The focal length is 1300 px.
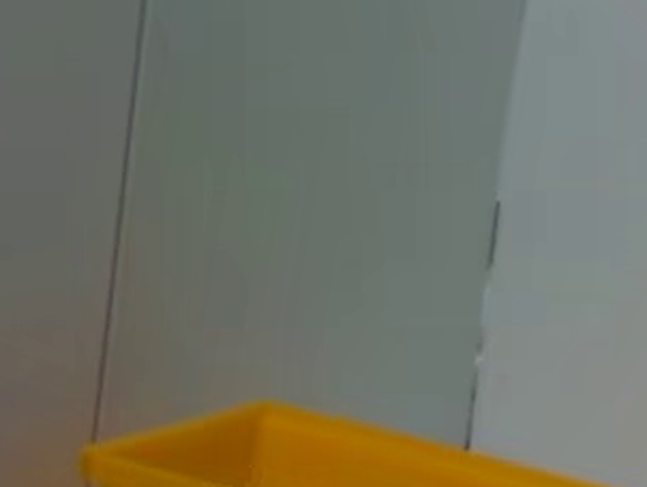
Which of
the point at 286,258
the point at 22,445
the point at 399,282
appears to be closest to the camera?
the point at 22,445

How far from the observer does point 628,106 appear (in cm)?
86.6

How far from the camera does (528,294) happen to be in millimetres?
897

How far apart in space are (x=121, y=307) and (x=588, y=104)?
42.7 cm

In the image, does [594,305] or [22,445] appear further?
[594,305]

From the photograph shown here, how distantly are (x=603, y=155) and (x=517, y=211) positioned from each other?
0.220 feet

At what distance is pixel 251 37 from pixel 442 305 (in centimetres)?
29.6

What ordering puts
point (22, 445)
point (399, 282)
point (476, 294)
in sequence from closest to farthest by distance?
point (22, 445) → point (399, 282) → point (476, 294)

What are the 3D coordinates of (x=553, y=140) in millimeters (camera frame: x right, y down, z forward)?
(152, -69, 887)

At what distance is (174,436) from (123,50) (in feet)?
0.522

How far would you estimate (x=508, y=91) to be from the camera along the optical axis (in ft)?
2.934

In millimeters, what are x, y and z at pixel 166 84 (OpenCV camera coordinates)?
(-68, -69, 563)

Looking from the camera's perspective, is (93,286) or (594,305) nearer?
(93,286)

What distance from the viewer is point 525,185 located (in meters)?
0.896

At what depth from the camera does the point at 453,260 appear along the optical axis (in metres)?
0.858

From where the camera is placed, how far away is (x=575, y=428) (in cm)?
88.5

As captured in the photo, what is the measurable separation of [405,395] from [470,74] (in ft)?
0.679

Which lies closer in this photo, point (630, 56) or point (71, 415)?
point (71, 415)

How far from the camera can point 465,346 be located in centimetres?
89.5

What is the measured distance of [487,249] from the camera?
90.4cm

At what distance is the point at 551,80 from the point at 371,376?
24.7 centimetres

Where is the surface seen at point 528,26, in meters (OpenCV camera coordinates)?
(0.137, -0.146, 0.892)

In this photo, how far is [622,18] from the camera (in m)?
0.865
